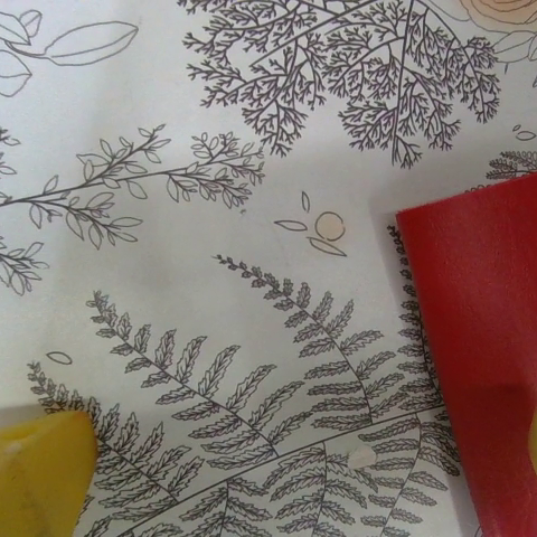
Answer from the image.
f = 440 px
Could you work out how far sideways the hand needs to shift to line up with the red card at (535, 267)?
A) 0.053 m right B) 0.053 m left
A)
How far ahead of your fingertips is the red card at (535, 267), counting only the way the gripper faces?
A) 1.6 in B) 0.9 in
B)
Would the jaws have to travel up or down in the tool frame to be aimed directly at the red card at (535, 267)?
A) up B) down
A)
